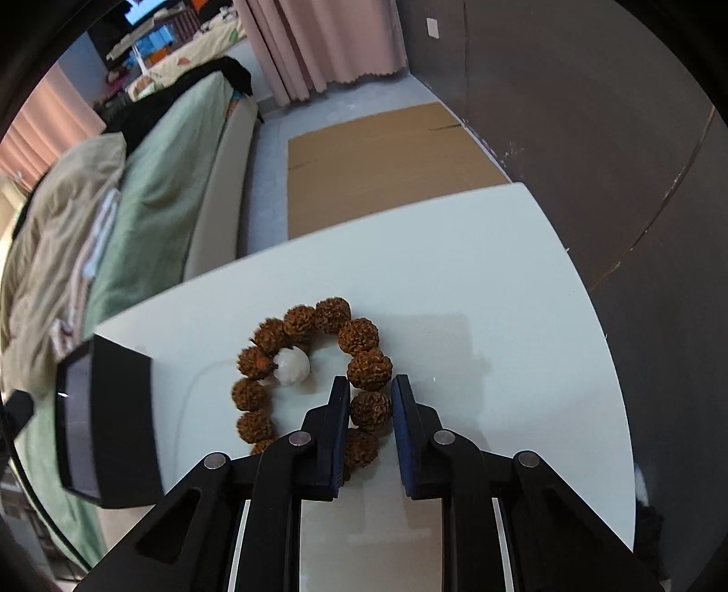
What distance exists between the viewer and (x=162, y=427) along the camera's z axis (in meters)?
0.150

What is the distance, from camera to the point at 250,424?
0.125m

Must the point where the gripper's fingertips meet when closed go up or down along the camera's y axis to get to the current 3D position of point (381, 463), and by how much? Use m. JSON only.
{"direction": "down", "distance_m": 0.034}

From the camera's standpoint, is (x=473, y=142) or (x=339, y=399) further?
(x=473, y=142)

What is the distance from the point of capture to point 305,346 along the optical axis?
144 mm

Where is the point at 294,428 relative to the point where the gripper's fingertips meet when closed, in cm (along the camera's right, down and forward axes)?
(-3.9, 2.3, 0.4)

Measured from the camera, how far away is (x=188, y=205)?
0.471m

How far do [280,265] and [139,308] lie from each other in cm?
16.1

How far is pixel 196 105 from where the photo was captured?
515 mm

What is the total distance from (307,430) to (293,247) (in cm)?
12.6

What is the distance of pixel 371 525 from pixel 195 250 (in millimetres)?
560

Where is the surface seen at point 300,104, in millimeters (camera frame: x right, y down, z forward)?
(-358, -1112, 1154)

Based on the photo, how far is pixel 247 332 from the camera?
161 millimetres

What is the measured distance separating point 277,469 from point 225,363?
0.114 metres

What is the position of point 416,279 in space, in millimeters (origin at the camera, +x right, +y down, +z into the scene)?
(26, -18, 149)

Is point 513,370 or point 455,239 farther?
point 455,239

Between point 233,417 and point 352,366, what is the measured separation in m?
0.084

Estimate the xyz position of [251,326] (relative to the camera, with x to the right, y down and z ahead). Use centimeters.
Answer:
(-7.1, 0.8, 16.2)

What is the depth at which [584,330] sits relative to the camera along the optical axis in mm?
115

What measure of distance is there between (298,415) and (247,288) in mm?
90

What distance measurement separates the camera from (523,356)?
12.1 centimetres

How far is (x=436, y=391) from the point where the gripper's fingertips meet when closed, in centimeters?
3.1

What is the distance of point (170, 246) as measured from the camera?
407mm

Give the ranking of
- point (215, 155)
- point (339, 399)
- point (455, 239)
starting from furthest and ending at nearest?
point (215, 155), point (455, 239), point (339, 399)

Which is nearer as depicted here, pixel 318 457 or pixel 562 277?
pixel 318 457

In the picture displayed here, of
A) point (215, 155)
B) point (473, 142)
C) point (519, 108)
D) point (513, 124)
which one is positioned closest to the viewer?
point (519, 108)

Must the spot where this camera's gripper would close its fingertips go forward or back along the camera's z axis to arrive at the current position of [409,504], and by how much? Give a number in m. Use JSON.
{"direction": "back", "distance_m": 0.021}
